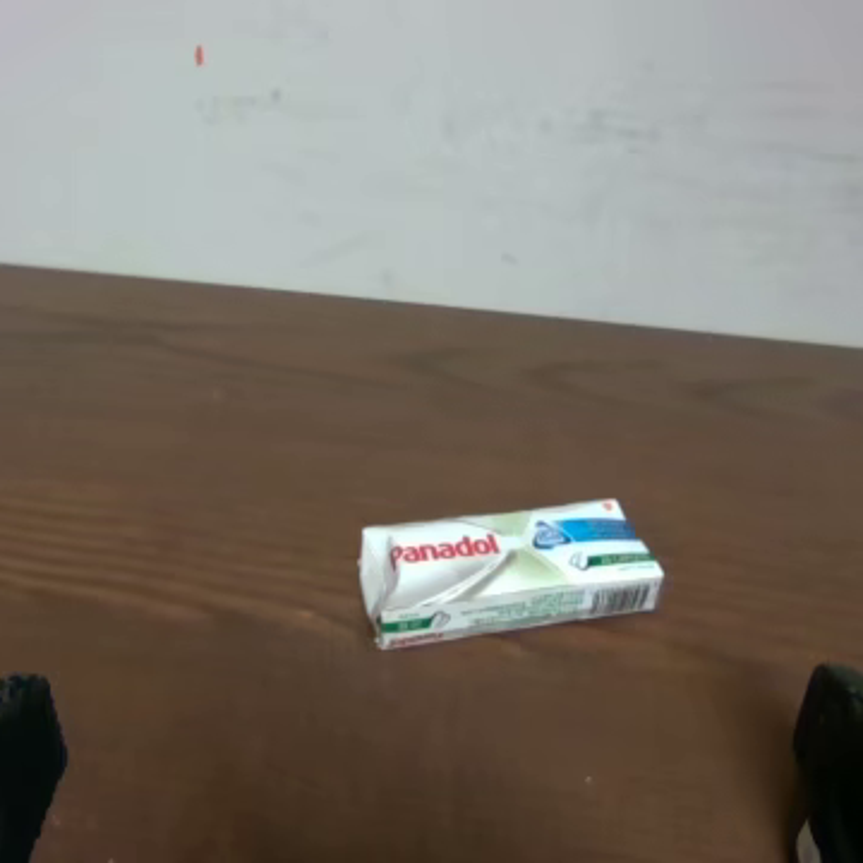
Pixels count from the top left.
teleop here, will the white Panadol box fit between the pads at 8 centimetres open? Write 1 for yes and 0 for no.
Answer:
1
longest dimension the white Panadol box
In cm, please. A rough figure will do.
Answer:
~12 centimetres
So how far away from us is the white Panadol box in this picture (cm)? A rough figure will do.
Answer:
~32 centimetres
